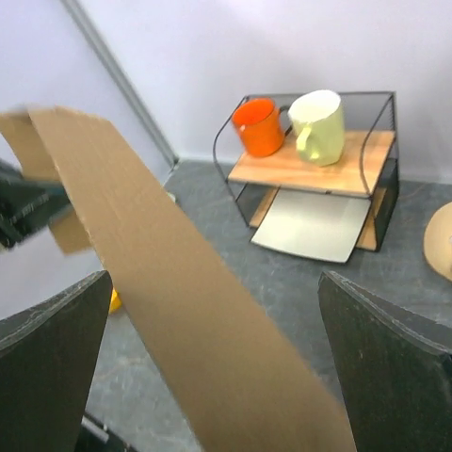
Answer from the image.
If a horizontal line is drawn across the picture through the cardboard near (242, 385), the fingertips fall above it.
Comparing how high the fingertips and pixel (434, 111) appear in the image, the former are lower.
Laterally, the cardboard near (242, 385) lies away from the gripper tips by 1 centimetre right.
